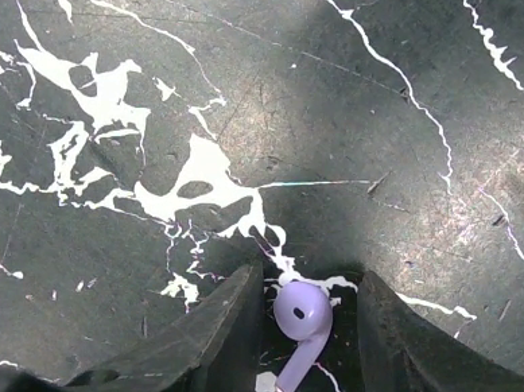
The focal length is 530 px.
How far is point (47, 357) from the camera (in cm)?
15.1
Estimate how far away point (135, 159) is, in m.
0.148
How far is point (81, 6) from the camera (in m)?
0.144
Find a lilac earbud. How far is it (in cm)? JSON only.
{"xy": [302, 306], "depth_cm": 14.2}
